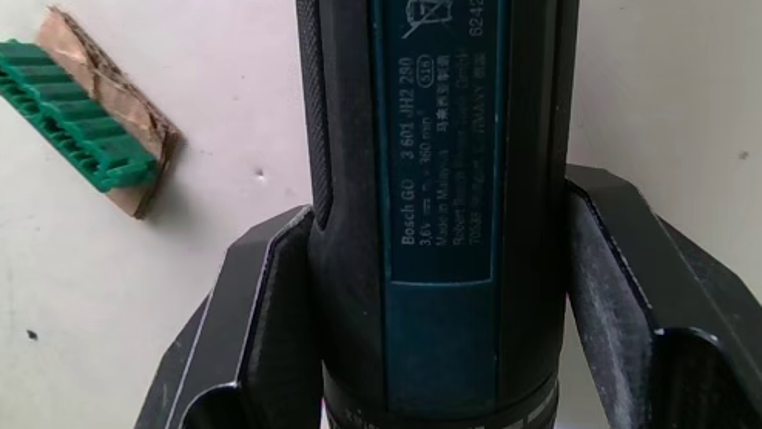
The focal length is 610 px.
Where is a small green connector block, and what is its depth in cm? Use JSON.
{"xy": [23, 74], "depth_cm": 12.8}
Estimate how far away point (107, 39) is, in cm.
13.1
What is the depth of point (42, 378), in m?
0.16
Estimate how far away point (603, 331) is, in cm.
7.1
